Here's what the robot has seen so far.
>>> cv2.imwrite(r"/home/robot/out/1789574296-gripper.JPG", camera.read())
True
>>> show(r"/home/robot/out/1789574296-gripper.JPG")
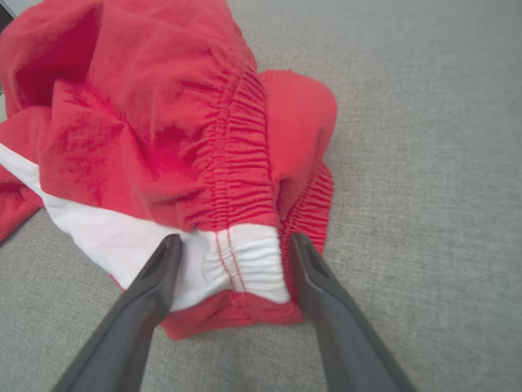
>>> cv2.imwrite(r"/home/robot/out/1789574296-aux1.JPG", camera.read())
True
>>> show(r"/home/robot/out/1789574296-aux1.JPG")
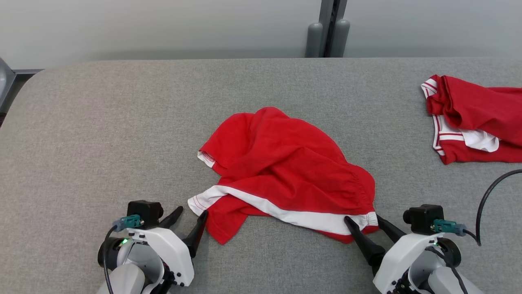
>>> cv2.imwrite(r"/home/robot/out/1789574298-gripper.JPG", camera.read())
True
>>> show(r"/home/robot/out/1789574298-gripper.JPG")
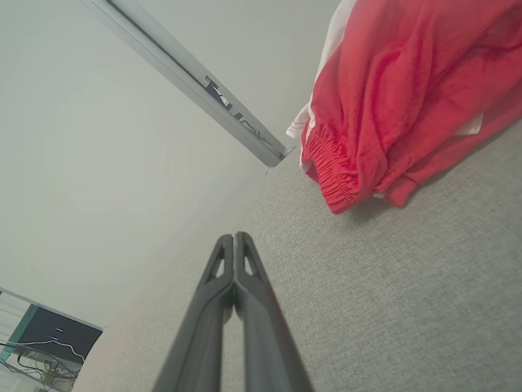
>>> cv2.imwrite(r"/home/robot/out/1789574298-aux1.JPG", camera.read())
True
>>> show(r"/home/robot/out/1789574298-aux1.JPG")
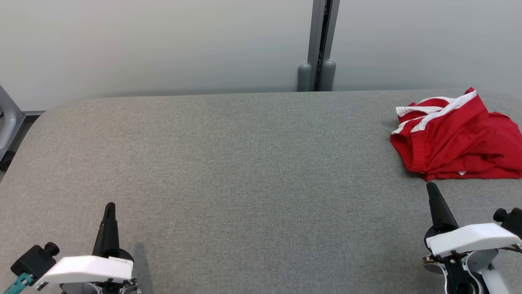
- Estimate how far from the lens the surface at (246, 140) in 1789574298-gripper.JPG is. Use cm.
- Maybe 69.2 centimetres.
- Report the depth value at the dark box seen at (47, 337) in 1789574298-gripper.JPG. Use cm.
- Its depth is about 120.8 centimetres.
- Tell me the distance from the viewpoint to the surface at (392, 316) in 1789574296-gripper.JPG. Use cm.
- About 8.9 centimetres.
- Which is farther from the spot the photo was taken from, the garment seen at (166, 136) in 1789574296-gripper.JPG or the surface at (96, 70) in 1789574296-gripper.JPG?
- I think the surface at (96, 70) in 1789574296-gripper.JPG.
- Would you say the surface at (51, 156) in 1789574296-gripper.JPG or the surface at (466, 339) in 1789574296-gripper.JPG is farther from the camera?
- Farther: the surface at (51, 156) in 1789574296-gripper.JPG
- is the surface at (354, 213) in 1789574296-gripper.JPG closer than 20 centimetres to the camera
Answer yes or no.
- Yes
